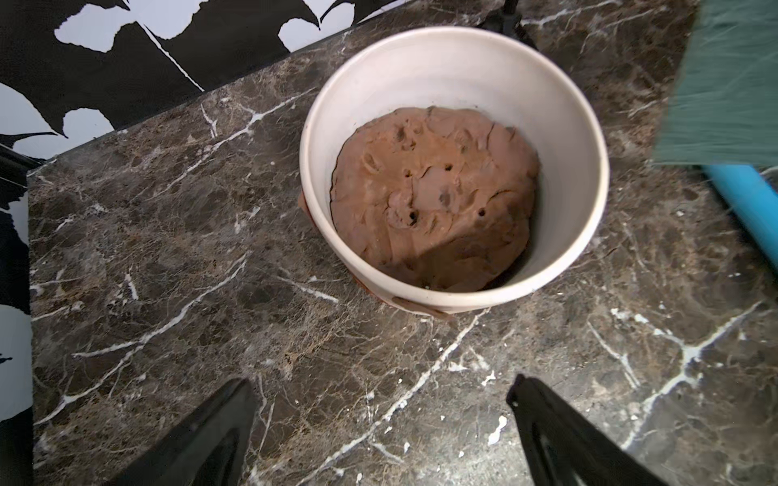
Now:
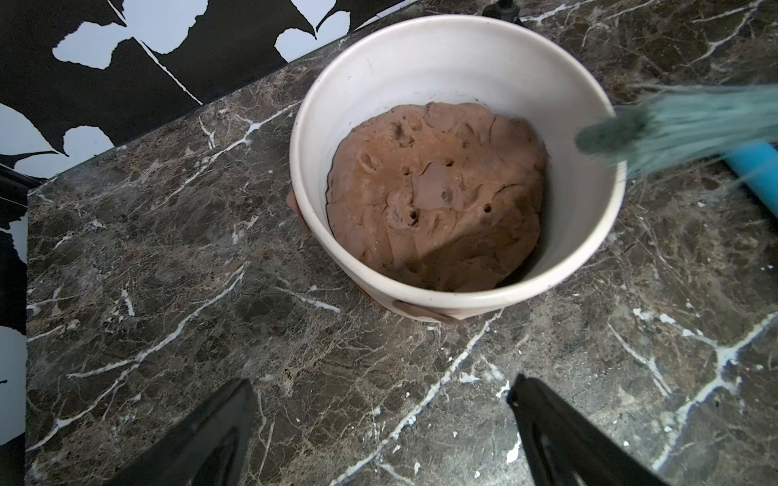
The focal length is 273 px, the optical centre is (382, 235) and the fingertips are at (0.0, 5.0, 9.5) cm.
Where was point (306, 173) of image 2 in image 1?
[314, 171]
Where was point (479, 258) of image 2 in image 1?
[472, 259]
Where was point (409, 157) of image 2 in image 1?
[410, 160]
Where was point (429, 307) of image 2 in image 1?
[425, 304]
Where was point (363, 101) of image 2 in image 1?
[368, 103]
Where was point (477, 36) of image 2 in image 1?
[480, 50]
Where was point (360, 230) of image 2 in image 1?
[362, 228]
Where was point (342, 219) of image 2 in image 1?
[346, 217]
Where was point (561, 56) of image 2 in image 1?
[558, 76]
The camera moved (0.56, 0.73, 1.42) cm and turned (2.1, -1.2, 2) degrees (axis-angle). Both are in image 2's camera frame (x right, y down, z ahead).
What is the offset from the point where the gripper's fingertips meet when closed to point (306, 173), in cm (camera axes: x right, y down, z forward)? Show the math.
Match in image 1: (314, 171)
Lens distortion: small
With the camera's turn undone = (314, 171) rotated by (-2.1, 1.2, -2) degrees = (319, 184)
Shift in x = 319 - 306 = 13 px
Pixels from centre = 319 - 382 = -63 px
Depth = (focal length * move right - pixels from centre * move ahead) / shift = (273 * 0.56 - (-63) * 1.42) / 13 = (152.88 - (-89.46)) / 13 = 242.34 / 13 = 18.6 cm
Right of the camera ≈ -5.2 cm
Down from the camera ≈ -3.9 cm
Offset = (right, down, depth) - fingertips = (-5.2, -3.9, 18.6) - (0.0, 5.0, 9.5) = (-5.2, -8.9, 9.1) cm
Is that point where the fingertips would close? no
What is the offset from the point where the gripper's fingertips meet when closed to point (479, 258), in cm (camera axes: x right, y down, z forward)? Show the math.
Match in image 1: (472, 259)
Lens distortion: small
With the camera's turn undone = (472, 259) rotated by (-2.1, 1.2, -2) degrees = (480, 266)
Shift in y = 266 - 258 = 8 px, too small to triangulate
Depth ≈ 20.8 cm
Right of the camera = (x - centre x) * depth / focal length = (479 - 382) * 20.8 / 273 = 7.4 cm
Down from the camera = (y - centre y) * depth / focal length = (258 - 235) * 20.8 / 273 = 1.8 cm
Offset = (right, down, depth) - fingertips = (7.4, 1.8, 20.8) - (0.0, 5.0, 9.5) = (7.4, -3.2, 11.3) cm
Is that point where the fingertips would close? no
